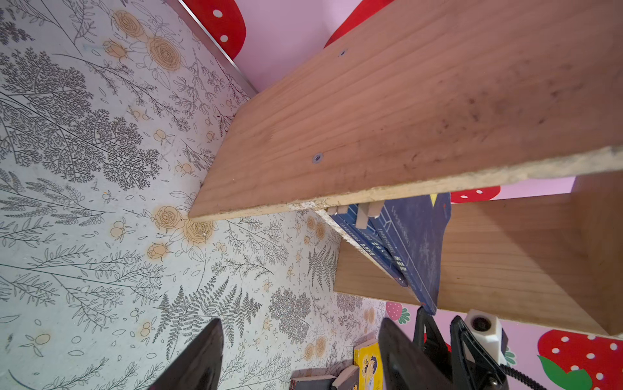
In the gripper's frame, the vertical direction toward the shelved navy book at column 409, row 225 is down.
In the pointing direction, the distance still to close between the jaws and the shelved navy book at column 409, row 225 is 118 mm.
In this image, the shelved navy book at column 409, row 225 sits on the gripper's right.
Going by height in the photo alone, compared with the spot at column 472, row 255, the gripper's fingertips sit lower.
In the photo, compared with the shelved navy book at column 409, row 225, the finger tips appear lower.
